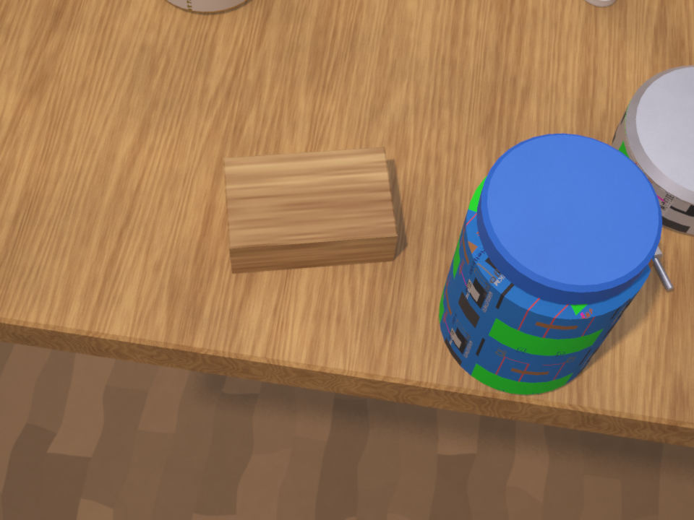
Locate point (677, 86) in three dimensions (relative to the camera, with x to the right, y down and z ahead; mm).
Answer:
(166, -87, 523)

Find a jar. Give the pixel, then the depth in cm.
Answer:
(547,261), 38.7 cm

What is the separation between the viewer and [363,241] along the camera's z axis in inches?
19.23

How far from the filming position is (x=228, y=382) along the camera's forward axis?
1447 millimetres

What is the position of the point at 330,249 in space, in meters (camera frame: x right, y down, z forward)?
(-0.008, -0.005, 0.492)

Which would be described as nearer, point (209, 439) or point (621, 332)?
point (621, 332)

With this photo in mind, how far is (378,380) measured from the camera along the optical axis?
0.486m

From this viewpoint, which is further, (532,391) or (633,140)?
(633,140)

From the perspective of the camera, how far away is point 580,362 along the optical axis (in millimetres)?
456

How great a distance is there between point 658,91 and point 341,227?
0.578 ft

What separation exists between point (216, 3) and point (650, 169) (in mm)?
244

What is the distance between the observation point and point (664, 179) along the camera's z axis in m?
0.500

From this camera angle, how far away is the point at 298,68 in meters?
0.560

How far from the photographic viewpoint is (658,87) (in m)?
0.522

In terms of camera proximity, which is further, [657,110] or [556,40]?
[556,40]

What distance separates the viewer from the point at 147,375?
1446mm

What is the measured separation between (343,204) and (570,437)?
1028mm

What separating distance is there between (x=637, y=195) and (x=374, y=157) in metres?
0.145
